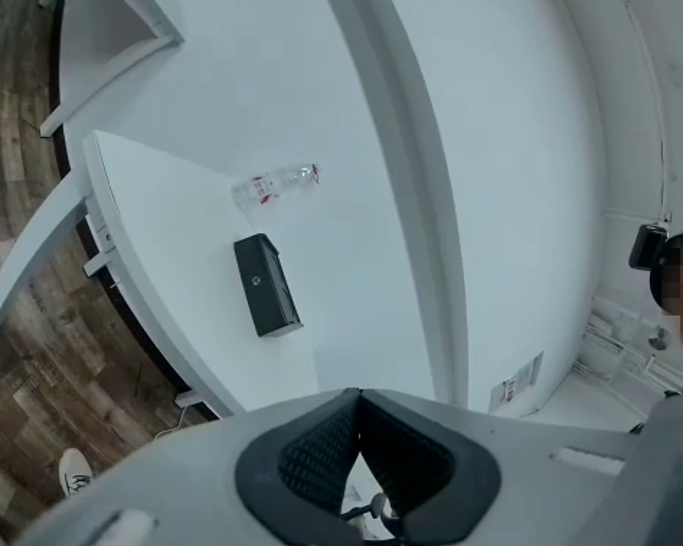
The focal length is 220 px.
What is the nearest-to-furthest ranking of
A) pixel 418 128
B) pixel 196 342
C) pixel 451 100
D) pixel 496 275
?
pixel 196 342
pixel 451 100
pixel 418 128
pixel 496 275

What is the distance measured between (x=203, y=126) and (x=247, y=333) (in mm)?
725

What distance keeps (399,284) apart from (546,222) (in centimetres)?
89.0

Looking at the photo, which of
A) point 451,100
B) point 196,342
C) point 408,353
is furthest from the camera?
point 408,353

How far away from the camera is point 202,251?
358 millimetres

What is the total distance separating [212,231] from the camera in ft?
1.41

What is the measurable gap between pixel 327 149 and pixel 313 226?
288mm

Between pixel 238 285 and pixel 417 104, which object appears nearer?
pixel 238 285

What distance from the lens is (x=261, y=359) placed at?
417 millimetres

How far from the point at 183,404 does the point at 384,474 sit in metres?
1.19

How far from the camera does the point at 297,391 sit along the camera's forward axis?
1.742 ft

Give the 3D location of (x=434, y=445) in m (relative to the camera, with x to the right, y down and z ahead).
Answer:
(0.030, 0.057, 0.055)

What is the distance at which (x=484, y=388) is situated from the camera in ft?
3.61

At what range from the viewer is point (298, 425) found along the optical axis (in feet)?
0.22

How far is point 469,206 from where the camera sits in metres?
0.73

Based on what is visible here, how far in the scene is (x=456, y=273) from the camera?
2.781 feet

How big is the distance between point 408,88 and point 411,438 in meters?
0.99

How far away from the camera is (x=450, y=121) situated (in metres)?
0.63

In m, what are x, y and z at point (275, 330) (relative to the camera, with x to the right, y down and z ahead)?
(-0.146, 0.127, 0.463)

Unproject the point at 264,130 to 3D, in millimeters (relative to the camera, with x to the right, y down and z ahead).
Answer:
(-269, -495, 668)

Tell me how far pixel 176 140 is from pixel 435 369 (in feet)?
5.32

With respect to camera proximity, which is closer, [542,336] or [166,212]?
[166,212]
